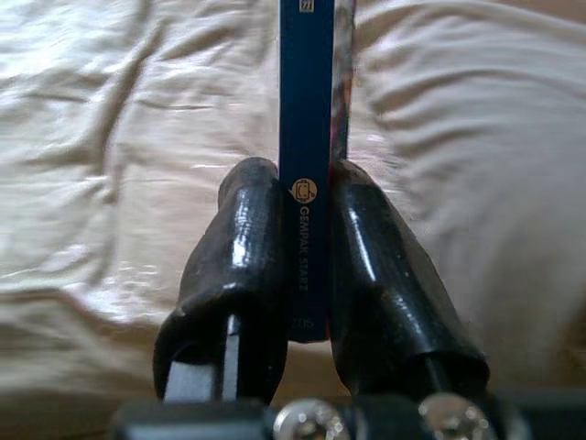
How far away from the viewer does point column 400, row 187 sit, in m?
0.300 metres
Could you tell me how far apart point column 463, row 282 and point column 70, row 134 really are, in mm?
341 millimetres
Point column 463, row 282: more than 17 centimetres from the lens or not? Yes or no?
Yes
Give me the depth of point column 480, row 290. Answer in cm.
21.2 centimetres
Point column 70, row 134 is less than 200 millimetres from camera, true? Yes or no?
No
